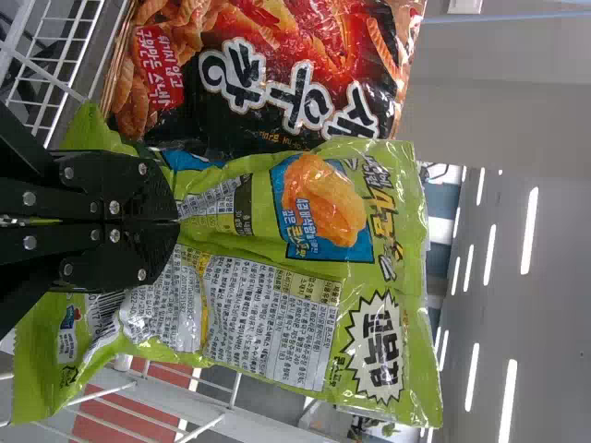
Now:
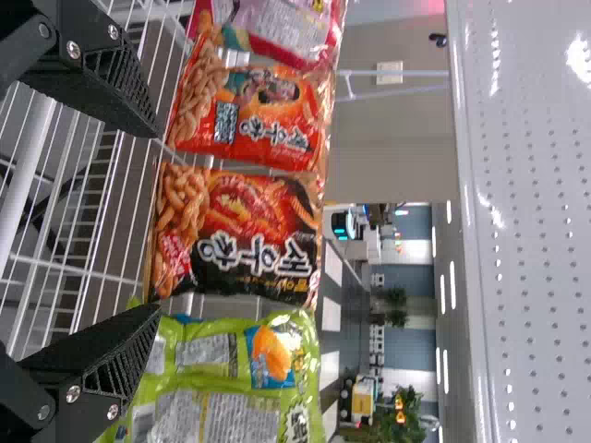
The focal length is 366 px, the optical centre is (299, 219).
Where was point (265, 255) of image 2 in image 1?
[311, 100]
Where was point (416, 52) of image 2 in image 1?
out of view
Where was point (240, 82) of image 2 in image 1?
out of view
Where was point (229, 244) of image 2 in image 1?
[253, 64]
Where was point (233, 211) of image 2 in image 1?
[268, 13]
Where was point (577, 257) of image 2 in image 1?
out of view
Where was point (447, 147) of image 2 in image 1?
[519, 101]
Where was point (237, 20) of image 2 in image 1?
out of view
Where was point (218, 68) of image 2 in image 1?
out of view
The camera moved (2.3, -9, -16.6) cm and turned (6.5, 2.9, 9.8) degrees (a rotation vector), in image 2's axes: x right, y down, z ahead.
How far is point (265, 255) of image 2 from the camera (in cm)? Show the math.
Same point in image 1: (311, 100)
Lens distortion: small
Without the rotation = (311, 100) rotated by (-6.5, -2.9, -9.8) degrees = (276, 145)
Parallax in y = 145 - 255 = -110 px
Pixels from centre = 145 - 219 = -74 px
Depth = (focal length · move down - pixels from centre · move ahead) / parallax = (366 · (-9) - (-74) · (-16.6)) / (-110) = (-3294 - 1228.4) / (-110) = -4522.4 / (-110) = 41.1 cm
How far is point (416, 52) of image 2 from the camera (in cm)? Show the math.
Same point in image 1: out of view, so can't triangulate
Estimated depth ≈ 167.5 cm
